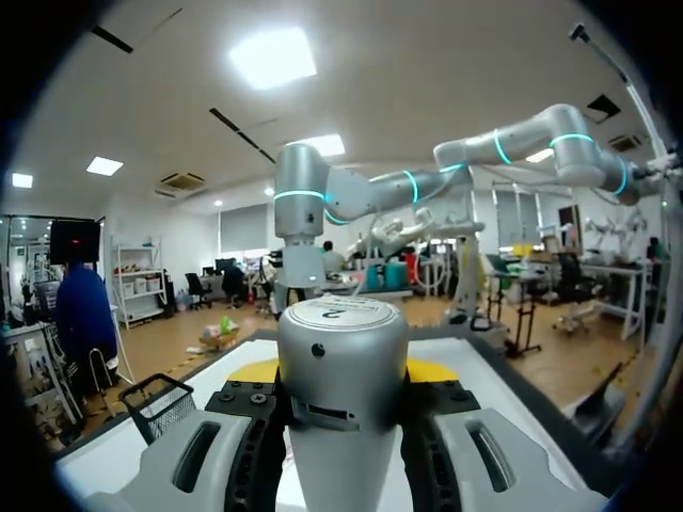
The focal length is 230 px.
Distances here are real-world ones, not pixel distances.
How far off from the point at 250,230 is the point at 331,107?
12.701 feet

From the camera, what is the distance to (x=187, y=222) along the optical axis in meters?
4.404

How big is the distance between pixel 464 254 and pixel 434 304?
1.961m

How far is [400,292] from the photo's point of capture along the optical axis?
1402 millimetres

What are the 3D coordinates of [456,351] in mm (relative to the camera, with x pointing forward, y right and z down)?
(446, 248, 199)

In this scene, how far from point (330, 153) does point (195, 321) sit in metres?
3.682

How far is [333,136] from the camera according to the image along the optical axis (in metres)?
2.693

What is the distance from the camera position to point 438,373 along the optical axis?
0.274ft

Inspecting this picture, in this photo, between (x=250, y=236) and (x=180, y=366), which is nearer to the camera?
(x=180, y=366)

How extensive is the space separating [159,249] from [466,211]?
214.86 inches

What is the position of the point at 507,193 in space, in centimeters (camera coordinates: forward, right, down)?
(376.0, 340.7, -150.5)

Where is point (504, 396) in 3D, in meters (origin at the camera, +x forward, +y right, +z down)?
(0.244, 0.245, 0.206)

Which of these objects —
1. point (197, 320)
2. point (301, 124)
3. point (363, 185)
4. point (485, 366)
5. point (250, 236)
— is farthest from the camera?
point (250, 236)

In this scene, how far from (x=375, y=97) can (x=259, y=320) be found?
11.832 ft

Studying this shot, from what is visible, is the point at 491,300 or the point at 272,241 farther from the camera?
the point at 272,241

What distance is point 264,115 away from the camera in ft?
6.625

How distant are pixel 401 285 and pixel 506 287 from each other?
2.961 m

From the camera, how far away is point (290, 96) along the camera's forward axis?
1.773 metres

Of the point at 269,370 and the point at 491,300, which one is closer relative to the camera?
the point at 269,370

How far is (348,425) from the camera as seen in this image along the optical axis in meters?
0.067

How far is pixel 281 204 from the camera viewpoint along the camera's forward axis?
395mm

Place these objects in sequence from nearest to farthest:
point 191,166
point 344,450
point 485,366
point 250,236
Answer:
point 344,450
point 485,366
point 191,166
point 250,236

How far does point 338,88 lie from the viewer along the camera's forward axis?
1720 millimetres
